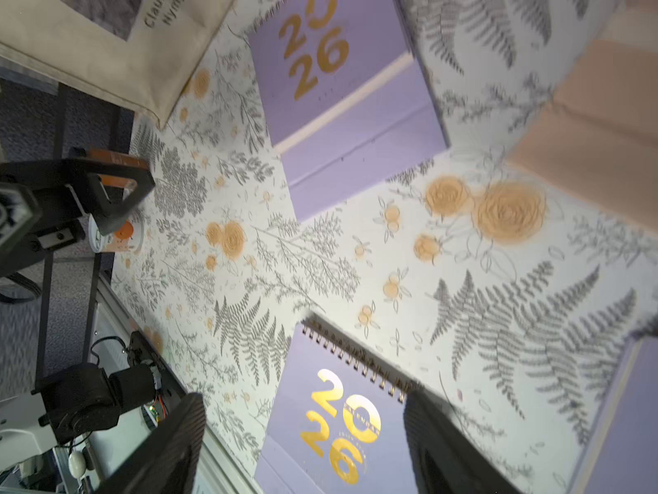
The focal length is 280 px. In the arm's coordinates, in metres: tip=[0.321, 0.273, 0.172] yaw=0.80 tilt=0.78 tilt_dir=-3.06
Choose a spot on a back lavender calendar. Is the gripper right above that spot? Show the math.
Back lavender calendar: pixel (336, 446)
Spot straight below the gripper: (421, 319)
Error right in the picture ≈ -0.075 m
Error up in the picture ≈ -0.122 m
Picture right, in the arm's axes = (cos(yaw), sin(yaw)) = (cos(0.80), sin(0.80)) = (0.697, 0.717)
Picture up, in the arm's axes = (-sin(yaw), cos(yaw)) = (-0.717, 0.697)
Move = error right × picture right + error up × picture up = -0.075 × (0.697, 0.717) + (-0.122) × (-0.717, 0.697) = (0.035, -0.139) m
Target = tip + move = (0.321, 0.273) + (0.035, -0.139) = (0.356, 0.134) m
Distance to move = √(0.035² + (-0.139)²) = 0.143 m
Lined up (within 0.02 m)? 0.143 ≥ 0.02, so no
